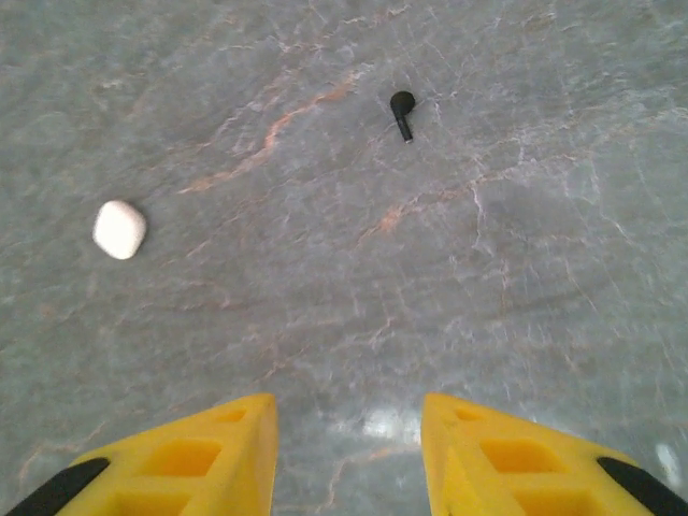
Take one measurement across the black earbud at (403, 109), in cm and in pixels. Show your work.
Physical span: about 2.9 cm
Edge pixels: (403, 91), (403, 135)
Span in the image = 135 - 91 = 44 px
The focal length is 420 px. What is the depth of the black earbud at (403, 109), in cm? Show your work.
Depth = focal length * physical span / span in the image = 420 * 2.9 / 44 = 27.7 cm
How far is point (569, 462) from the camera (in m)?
0.062
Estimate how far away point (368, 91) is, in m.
0.295
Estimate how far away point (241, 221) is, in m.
0.342
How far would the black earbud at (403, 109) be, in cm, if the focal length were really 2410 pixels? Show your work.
Depth = focal length * physical span / span in the image = 2410 * 2.9 / 44 = 158.8 cm
